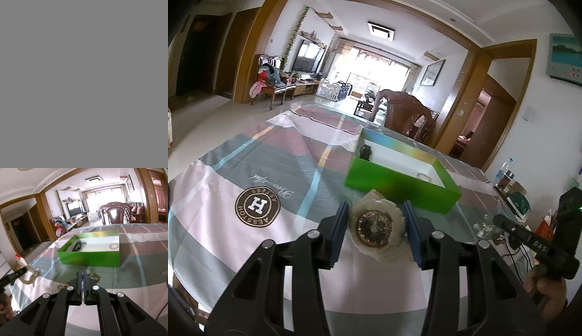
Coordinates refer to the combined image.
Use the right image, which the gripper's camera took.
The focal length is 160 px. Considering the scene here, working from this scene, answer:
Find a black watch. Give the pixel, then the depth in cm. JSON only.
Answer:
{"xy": [365, 152], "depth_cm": 42.0}

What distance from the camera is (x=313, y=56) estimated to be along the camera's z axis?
385.2 centimetres

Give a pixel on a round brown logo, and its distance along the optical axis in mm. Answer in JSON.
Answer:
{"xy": [257, 203], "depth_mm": 194}

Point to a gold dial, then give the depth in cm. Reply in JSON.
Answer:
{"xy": [375, 226], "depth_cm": 10.6}

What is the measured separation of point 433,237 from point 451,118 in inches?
99.04

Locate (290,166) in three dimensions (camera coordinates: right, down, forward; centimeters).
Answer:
(-18.1, 0.4, 30.3)

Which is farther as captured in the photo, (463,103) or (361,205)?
(463,103)

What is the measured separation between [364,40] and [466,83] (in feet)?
14.762

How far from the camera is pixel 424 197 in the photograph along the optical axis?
343 millimetres

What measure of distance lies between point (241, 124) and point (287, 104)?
4.683 feet

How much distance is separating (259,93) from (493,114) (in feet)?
15.539

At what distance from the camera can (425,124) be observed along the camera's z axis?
45.14 inches

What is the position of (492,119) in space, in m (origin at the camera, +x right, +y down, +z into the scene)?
(2.504, -0.958, 2.633)

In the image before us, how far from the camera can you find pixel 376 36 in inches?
147.37

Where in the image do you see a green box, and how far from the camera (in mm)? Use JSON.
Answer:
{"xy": [401, 181], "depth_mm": 318}

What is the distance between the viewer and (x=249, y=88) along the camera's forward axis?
2.025 meters

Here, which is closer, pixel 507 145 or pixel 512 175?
pixel 512 175

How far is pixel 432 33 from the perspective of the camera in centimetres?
233.8

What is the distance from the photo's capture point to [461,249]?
6.1 centimetres

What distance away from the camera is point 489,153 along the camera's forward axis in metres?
2.593
